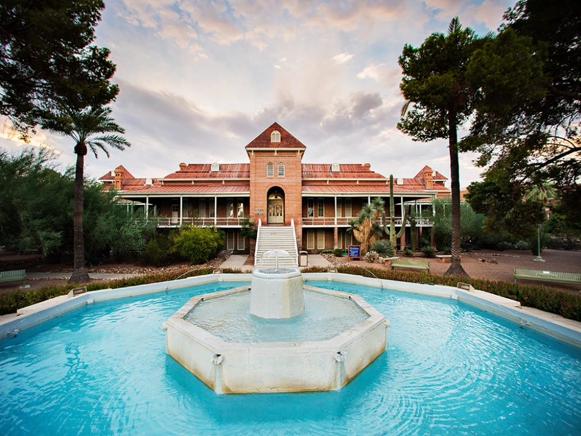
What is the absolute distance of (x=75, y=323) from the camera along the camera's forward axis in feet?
26.6

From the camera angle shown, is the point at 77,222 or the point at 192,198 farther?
the point at 192,198

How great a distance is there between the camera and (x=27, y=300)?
8415 mm

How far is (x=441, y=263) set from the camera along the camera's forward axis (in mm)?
18856

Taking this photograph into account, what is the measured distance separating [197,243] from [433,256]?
18.6m

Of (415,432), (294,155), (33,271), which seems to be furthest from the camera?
(294,155)

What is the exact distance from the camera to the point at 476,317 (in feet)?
29.1

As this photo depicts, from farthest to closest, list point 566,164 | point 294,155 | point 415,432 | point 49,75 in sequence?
point 294,155 > point 566,164 > point 49,75 > point 415,432

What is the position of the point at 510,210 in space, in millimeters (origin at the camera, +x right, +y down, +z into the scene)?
(10361, -360, 12618)

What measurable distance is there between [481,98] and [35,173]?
2271 cm

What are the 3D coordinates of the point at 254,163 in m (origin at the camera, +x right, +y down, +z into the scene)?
(-3.34, -4.96, 23.31)

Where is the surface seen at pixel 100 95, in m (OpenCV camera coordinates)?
(-8.92, -5.72, 11.70)

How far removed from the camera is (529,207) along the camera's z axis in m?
12.1

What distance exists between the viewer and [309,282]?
13.9 meters

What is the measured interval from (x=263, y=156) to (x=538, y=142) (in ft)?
58.8

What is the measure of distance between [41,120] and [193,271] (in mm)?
9130

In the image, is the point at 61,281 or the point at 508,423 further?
the point at 61,281

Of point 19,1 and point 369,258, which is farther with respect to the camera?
point 369,258

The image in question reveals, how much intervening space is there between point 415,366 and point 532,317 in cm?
470

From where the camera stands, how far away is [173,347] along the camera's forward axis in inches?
228

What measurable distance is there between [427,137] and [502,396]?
1290 centimetres

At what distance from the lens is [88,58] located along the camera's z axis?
1008cm

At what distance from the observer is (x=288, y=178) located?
2347 centimetres
